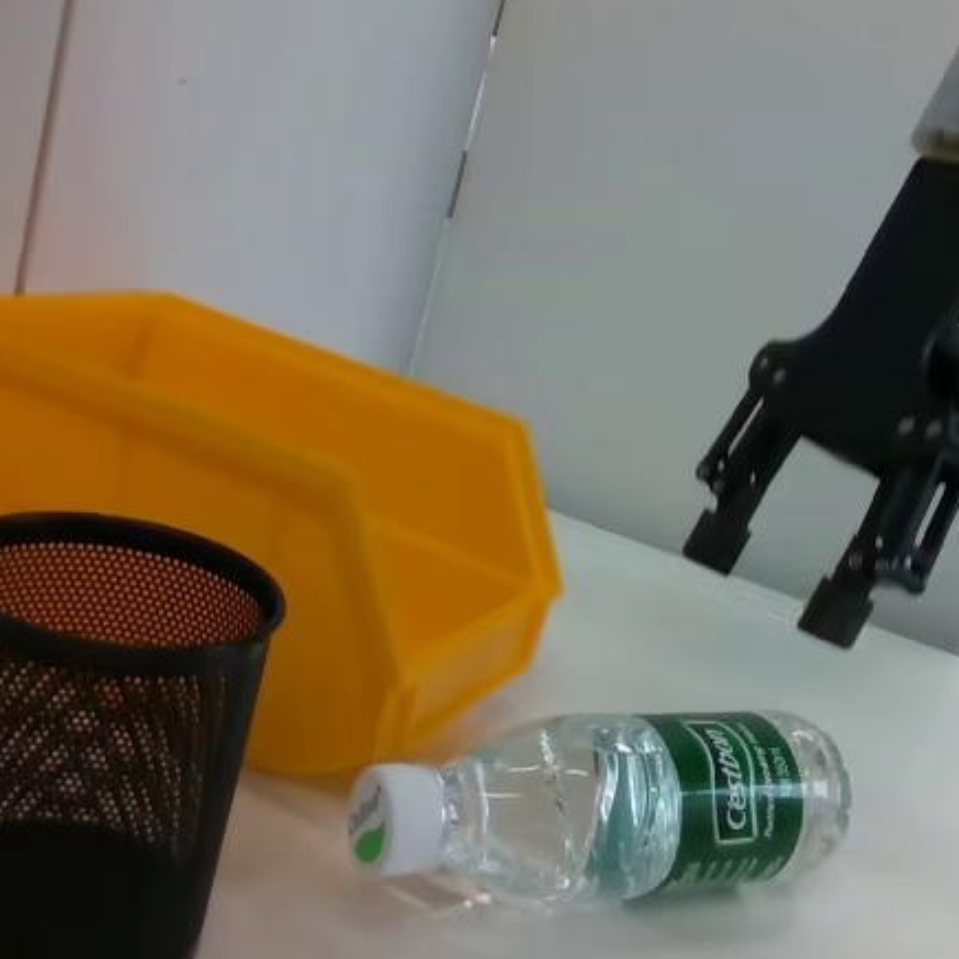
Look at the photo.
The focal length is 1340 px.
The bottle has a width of 0.061 m.
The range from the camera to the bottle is 0.418 m.
